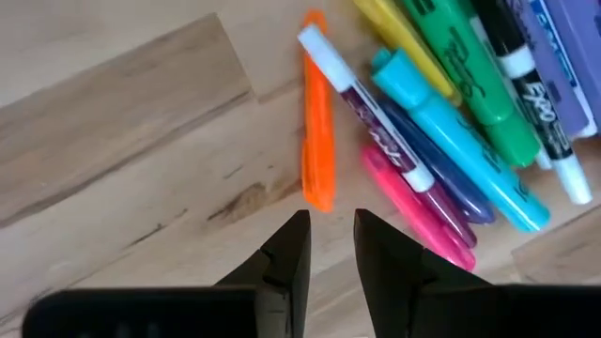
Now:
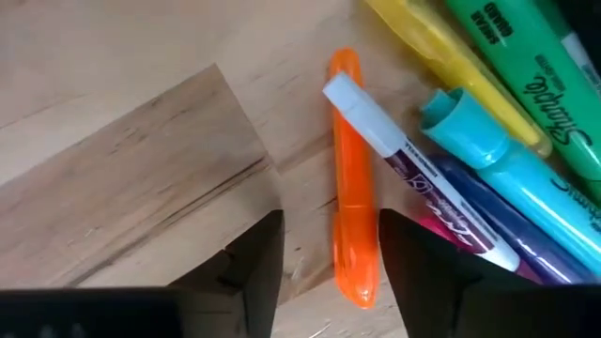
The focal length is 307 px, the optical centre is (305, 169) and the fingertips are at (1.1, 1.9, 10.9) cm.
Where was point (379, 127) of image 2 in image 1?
[337, 67]
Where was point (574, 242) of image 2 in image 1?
[471, 169]
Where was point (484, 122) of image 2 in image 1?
[413, 74]
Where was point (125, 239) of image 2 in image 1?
[132, 149]
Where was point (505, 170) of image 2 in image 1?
[426, 110]
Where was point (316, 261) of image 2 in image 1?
[286, 176]
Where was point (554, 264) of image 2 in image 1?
[457, 184]
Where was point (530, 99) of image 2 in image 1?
[447, 61]
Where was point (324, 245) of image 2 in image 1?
[293, 164]
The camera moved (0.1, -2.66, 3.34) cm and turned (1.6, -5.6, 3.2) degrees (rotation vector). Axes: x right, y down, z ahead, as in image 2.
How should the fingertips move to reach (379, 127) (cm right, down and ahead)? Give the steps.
In image 1: (337, 67)
Lens distortion: small
Without the rotation = (337, 67) rotated by (-1.6, 5.6, -3.2) degrees = (362, 73)
Disparity in y = 73 - 127 = -54 px
Pixels from centre = 73 - 169 = -96 px
Depth = (focal length * move down - pixels from centre * move ahead) / disparity = (307 * (-2.66) - (-96) * 3.34) / (-54) = (-816.62 - (-320.64)) / (-54) = -495.98 / (-54) = 9.2 cm
Right of the camera = (x - centre x) * depth / focal length = (379 - 305) * 9.2 / 307 = 2.2 cm
Down from the camera = (y - centre y) * depth / focal length = (127 - 169) * 9.2 / 307 = -1.3 cm
Offset = (right, down, depth) - fingertips = (2.2, -1.3, 9.2) - (1.1, 1.9, 10.9) = (1.1, -3.2, -1.7) cm
Between the fingers? no
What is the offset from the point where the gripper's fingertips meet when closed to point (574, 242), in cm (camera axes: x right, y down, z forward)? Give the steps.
In image 1: (471, 169)
Lens distortion: small
Without the rotation = (471, 169) rotated by (-1.6, 5.6, -3.2) degrees = (512, 167)
Disparity in y = 167 - 242 = -75 px
Pixels from centre = 167 - 169 = -2 px
Depth = (focal length * move down - pixels from centre * move ahead) / disparity = (307 * (-2.66) - (-2) * 3.34) / (-75) = (-816.62 - (-6.68)) / (-75) = -809.94 / (-75) = 10.8 cm
Right of the camera = (x - centre x) * depth / focal length = (574 - 305) * 10.8 / 307 = 9.5 cm
Down from the camera = (y - centre y) * depth / focal length = (242 - 169) * 10.8 / 307 = 2.6 cm
Offset = (right, down, depth) - fingertips = (9.5, 2.6, 10.8) - (1.1, 1.9, 10.9) = (8.4, 0.7, -0.1) cm
Between the fingers? no
